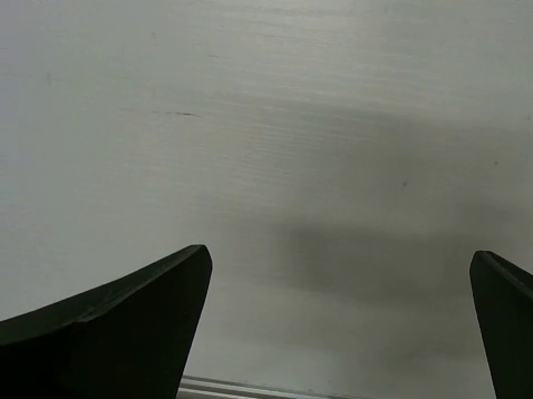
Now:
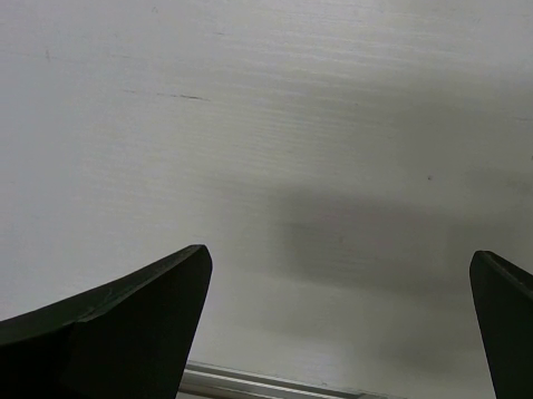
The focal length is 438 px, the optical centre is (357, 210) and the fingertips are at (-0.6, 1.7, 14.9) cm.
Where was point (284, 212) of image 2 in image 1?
[275, 221]
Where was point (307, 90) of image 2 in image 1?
[293, 107]
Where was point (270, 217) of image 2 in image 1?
[262, 227]
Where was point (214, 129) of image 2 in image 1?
[207, 143]
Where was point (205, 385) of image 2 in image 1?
out of view
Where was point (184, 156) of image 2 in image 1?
[178, 169]
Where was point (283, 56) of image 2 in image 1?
[271, 76]
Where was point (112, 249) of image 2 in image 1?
[104, 260]
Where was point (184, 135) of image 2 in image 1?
[178, 149]
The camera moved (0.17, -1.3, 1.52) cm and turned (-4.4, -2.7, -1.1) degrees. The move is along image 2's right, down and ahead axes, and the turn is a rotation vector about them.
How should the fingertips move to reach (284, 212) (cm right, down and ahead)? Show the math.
Same point in image 1: (275, 221)
Lens distortion: small
Corrected for the turn = (275, 221) rotated by (4.4, 2.7, 1.1) degrees = (296, 186)
Parallax in y = 186 - 212 = -26 px
Pixels from centre = 186 - 210 = -24 px
Depth = (focal length * move down - pixels from centre * move ahead) / parallax = (438 * (-1.3) - (-24) * 1.52) / (-26) = (-569.4 - (-36.48)) / (-26) = -532.92 / (-26) = 20.5 cm
Right of the camera = (x - centre x) * depth / focal length = (284 - 357) * 20.5 / 438 = -3.4 cm
Down from the camera = (y - centre y) * depth / focal length = (212 - 210) * 20.5 / 438 = 0.1 cm
From the fingertips = (right, down, depth) - fingertips = (-3.4, 0.1, 20.5) - (-0.6, 1.7, 14.9) = (-2.8, -1.6, 5.6) cm
Is that point where the fingertips would close? no
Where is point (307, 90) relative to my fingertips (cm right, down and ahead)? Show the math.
Same point in image 1: (293, 107)
Lens distortion: small
Corrected for the turn = (293, 107) rotated by (4.4, 2.7, 1.1) degrees = (315, 70)
Parallax in y = 70 - 90 = -20 px
Pixels from centre = 70 - 210 = -140 px
Depth = (focal length * move down - pixels from centre * move ahead) / parallax = (438 * (-1.3) - (-140) * 1.52) / (-20) = (-569.4 - (-212.8)) / (-20) = -356.6 / (-20) = 17.8 cm
Right of the camera = (x - centre x) * depth / focal length = (307 - 357) * 17.8 / 438 = -2.0 cm
Down from the camera = (y - centre y) * depth / focal length = (90 - 210) * 17.8 / 438 = -4.9 cm
From the fingertips = (right, down, depth) - fingertips = (-2.0, -4.9, 17.8) - (-0.6, 1.7, 14.9) = (-1.4, -6.6, 2.9) cm
Is that point where the fingertips would close? no
